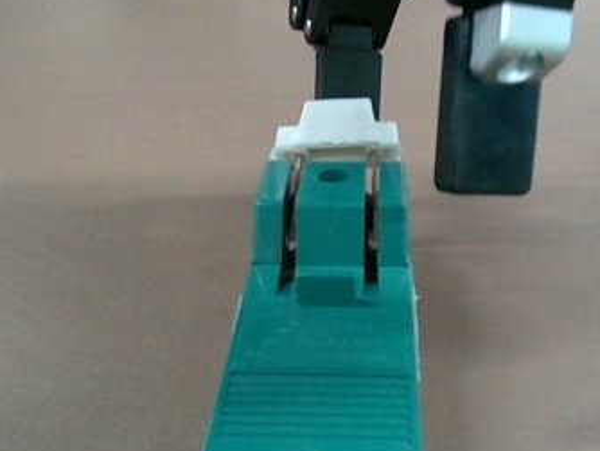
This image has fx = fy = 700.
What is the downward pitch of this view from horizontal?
roughly 29°

